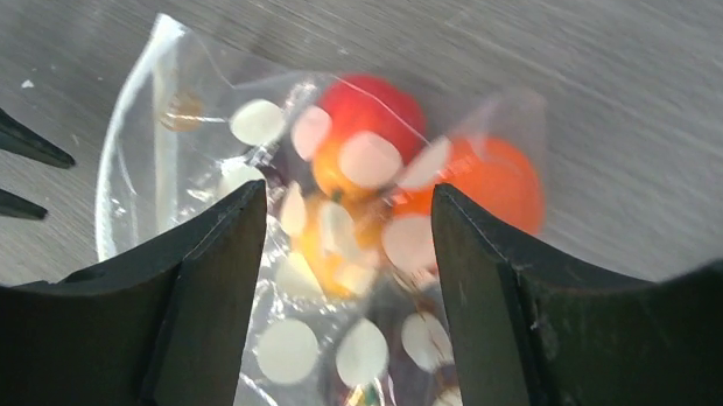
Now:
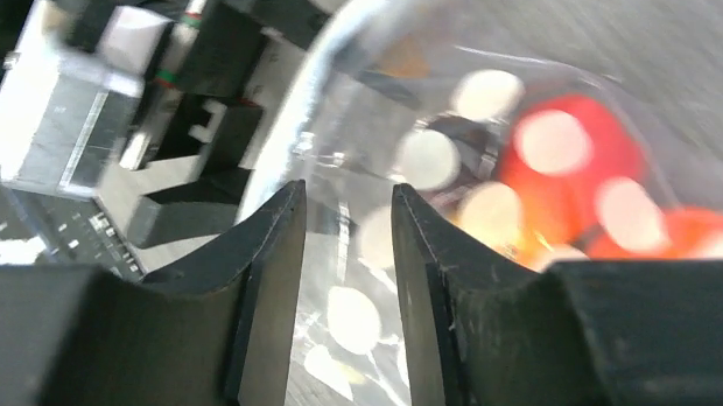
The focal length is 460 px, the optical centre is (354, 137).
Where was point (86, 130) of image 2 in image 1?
out of view
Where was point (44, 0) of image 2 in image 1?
out of view
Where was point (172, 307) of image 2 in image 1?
on the gripper
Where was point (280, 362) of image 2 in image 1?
on the gripper
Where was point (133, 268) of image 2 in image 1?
hidden
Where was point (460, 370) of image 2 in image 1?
on the gripper
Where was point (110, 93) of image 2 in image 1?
out of view
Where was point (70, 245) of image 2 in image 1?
out of view
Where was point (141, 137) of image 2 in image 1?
out of view
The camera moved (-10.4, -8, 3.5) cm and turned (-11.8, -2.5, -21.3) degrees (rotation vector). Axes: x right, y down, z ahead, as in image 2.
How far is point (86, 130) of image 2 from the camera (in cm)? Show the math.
Match in image 1: out of view, so can't triangulate
Depth by eye ≈ 12.7 cm
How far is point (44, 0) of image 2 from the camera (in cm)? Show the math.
Match in image 1: out of view, so can't triangulate
Depth by eye ≈ 12.7 cm
